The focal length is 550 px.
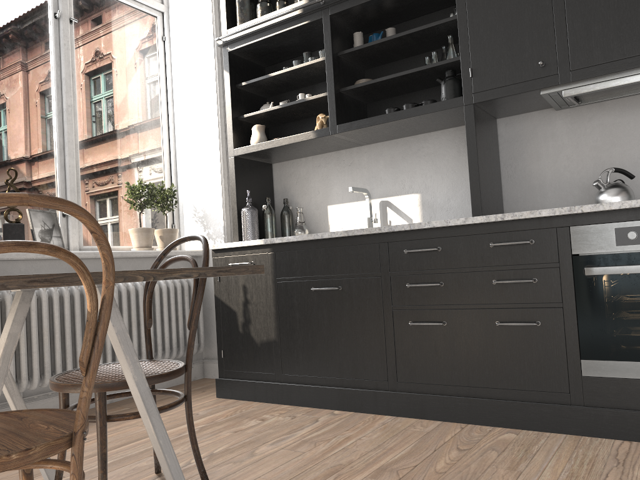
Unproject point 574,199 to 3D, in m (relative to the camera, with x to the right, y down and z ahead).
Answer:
(1.32, -0.24, 2.88)

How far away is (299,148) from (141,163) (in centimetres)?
134

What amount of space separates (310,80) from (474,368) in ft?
7.03

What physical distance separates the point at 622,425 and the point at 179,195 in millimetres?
3321

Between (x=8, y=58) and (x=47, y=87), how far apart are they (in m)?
0.27

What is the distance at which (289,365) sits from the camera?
3.14 metres

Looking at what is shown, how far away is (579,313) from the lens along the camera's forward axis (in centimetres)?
231

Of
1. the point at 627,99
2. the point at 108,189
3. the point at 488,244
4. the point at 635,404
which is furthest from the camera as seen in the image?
the point at 108,189

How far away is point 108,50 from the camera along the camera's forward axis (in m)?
3.95

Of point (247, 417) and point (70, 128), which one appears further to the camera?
point (70, 128)

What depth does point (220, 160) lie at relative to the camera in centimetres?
409

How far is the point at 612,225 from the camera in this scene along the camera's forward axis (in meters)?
2.24

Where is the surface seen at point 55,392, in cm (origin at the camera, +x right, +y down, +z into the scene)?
(-153, 85, 319)

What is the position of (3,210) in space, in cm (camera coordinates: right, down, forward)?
(-186, -20, 326)

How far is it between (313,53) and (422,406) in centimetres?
240

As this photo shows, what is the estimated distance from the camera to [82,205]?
3.69 metres

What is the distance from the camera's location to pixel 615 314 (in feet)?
7.32

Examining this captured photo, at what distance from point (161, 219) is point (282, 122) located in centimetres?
122

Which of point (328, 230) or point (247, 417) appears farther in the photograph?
point (328, 230)

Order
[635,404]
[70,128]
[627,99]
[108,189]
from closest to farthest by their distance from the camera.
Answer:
[635,404], [627,99], [70,128], [108,189]

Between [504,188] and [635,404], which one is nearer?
[635,404]

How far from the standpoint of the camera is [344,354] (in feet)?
9.64

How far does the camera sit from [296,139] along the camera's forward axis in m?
3.36
